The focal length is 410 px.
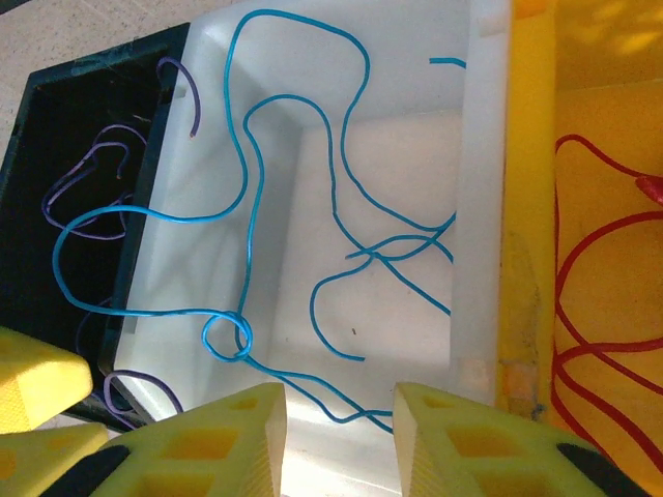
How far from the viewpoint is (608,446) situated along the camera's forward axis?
133 millimetres

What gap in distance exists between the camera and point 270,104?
7.45 inches

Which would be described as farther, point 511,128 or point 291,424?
point 291,424

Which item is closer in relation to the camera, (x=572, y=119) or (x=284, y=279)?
(x=572, y=119)

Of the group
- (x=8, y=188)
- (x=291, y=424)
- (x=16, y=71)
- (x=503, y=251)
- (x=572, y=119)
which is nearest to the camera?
(x=503, y=251)

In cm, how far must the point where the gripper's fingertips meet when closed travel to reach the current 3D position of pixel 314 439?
10.2

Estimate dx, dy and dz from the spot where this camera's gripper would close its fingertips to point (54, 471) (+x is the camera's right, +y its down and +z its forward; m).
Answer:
(-0.068, 0.018, 0.003)

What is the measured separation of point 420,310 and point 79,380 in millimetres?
132

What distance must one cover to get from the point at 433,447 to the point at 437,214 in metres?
0.13

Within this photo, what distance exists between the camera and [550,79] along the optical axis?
0.09 m

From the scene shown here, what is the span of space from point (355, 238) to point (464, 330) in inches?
4.37

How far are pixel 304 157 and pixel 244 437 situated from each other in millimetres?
168

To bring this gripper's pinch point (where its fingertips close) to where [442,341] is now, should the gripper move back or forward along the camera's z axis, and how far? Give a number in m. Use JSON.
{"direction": "forward", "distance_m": 0.074}

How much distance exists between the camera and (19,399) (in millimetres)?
127

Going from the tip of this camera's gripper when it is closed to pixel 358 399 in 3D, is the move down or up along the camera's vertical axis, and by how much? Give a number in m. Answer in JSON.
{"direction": "down", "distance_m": 0.030}

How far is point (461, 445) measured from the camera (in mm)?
72

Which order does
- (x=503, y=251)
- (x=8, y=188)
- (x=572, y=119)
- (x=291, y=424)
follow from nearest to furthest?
(x=503, y=251) < (x=572, y=119) < (x=291, y=424) < (x=8, y=188)

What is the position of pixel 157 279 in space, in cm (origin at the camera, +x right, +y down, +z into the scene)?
(-6.5, 1.0, 15.0)

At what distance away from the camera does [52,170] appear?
0.733 feet

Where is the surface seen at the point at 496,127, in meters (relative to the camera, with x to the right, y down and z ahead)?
(0.039, -0.030, 0.096)

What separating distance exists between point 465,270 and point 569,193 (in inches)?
3.60

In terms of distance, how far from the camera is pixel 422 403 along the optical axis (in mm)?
78

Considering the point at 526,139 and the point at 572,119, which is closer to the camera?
the point at 526,139

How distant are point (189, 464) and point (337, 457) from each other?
0.13 meters

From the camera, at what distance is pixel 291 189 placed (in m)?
0.21

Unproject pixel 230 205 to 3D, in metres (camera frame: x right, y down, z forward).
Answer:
(-0.045, -0.021, 0.177)

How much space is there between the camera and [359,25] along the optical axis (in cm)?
13.6
